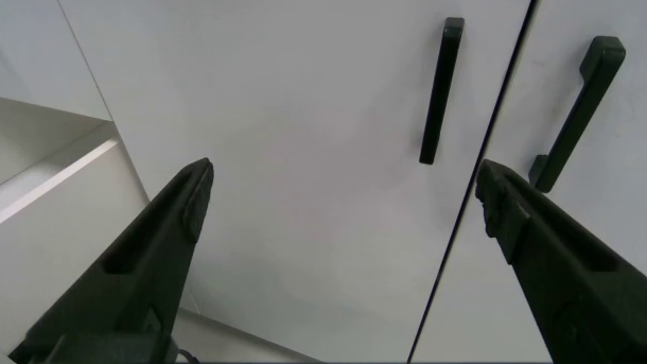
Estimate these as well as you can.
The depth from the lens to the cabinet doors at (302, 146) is 12.6 in.
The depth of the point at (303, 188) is 13.9 in.
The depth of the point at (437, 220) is 12.5 in.
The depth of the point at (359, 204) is 13.4 in.
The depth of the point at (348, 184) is 12.9 in.
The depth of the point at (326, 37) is 9.8 in.
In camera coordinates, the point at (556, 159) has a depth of 8.9 in.
